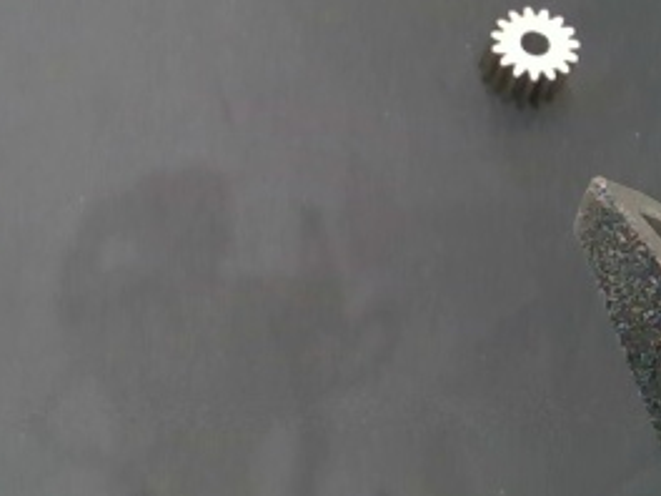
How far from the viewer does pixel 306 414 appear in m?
0.37

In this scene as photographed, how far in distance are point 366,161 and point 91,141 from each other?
14.3 cm

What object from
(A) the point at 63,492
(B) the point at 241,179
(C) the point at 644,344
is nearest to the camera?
(C) the point at 644,344

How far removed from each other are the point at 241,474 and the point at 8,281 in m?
0.14

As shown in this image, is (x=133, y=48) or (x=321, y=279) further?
(x=133, y=48)

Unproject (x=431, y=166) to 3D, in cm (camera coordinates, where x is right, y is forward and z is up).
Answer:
(4.9, 42.2, 4.1)

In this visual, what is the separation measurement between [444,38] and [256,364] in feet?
0.67

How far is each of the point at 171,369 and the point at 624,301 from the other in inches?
11.17

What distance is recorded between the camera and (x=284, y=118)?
0.42 m

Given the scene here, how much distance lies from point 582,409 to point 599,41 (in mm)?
198

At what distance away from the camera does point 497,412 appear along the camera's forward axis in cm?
38.3

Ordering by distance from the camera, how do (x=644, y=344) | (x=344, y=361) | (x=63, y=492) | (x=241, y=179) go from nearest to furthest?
(x=644, y=344)
(x=63, y=492)
(x=344, y=361)
(x=241, y=179)

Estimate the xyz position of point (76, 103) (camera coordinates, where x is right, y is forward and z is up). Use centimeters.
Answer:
(-13.6, 41.7, 7.7)

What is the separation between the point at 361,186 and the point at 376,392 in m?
0.10

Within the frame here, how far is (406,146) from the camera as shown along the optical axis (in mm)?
425

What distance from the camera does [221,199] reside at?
0.41 m

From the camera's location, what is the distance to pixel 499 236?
0.41 metres

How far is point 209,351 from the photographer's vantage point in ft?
1.25

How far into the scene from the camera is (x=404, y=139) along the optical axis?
42.6cm

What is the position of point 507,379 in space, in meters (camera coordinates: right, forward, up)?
(0.078, 0.389, -0.060)

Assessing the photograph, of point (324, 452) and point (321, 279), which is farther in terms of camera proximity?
point (321, 279)

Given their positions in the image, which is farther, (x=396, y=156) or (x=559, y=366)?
(x=396, y=156)

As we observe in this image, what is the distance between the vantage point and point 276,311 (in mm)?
389
